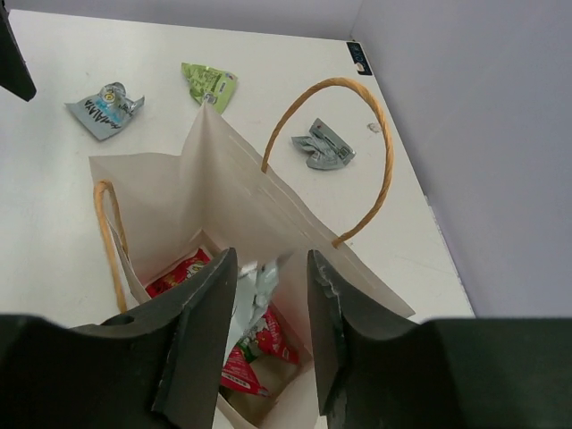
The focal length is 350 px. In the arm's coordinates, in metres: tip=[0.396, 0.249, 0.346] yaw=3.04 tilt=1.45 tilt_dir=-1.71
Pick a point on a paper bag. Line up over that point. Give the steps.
Paper bag: at (215, 197)
Going straight down, the gripper lands at: (212, 372)
Error right in the image ≈ -0.025 m
Error up in the image ≈ 0.135 m
Image right, in the arm's axes = (cos(yaw), sin(yaw)) = (cos(3.04), sin(3.04)) = (-0.995, 0.101)
Image up, in the arm's axes = (-sin(yaw), cos(yaw)) = (-0.101, -0.995)
Move = error right × image right + error up × image up = -0.025 × (-0.995, 0.101) + 0.135 × (-0.101, -0.995) = (0.011, -0.137) m
New position = tip + move = (0.396, 0.249) + (0.011, -0.137) = (0.407, 0.112) m
Distance to move = √(0.011² + (-0.137)²) = 0.137 m
Lined up already (within 0.02 m)? 0.137 ≥ 0.02, so no
